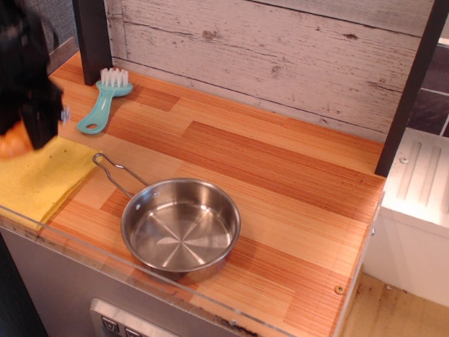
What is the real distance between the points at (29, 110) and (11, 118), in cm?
6.1
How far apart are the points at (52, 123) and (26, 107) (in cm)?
3.8
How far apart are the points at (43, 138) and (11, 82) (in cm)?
6.0
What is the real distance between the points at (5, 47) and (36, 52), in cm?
3.4
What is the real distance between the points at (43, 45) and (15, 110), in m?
0.074
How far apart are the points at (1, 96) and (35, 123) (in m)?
0.044
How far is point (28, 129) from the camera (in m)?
0.411
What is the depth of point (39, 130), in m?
0.408
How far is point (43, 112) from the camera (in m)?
0.402
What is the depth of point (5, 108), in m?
0.436
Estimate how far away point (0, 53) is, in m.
0.371
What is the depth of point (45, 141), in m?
0.434
